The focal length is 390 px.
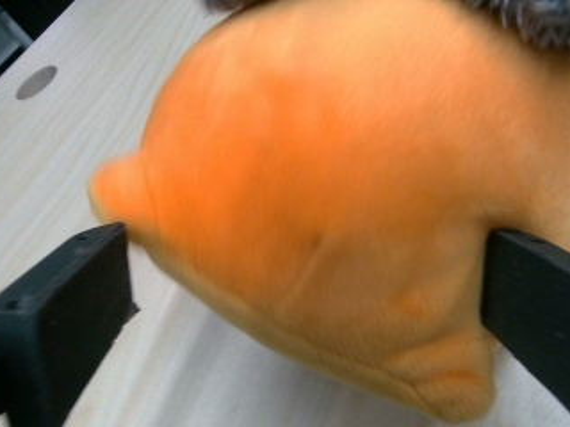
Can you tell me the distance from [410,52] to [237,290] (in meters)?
0.063

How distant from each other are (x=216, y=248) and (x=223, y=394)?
0.100 metres

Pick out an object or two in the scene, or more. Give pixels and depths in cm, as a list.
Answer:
- orange plush toy [353, 178]: 7.8 cm

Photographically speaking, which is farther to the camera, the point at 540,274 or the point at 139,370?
the point at 139,370

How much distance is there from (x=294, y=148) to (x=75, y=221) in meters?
0.209

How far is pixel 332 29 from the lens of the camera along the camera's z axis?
0.284 feet

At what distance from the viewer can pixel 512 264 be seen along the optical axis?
0.074 meters

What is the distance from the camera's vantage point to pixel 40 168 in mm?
288

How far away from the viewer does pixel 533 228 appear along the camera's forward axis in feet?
0.260

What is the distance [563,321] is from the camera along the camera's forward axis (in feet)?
0.211

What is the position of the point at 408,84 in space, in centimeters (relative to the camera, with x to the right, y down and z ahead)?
(2.6, -2.7, 8.1)

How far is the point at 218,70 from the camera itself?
0.274 ft

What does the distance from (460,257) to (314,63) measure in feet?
0.165

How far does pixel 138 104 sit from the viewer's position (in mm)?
290

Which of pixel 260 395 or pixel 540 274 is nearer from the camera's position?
pixel 540 274

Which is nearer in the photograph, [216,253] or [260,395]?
[216,253]

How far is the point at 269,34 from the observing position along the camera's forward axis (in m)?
0.082

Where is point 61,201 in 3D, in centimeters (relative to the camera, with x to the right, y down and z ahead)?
(-15.4, -0.8, 25.6)
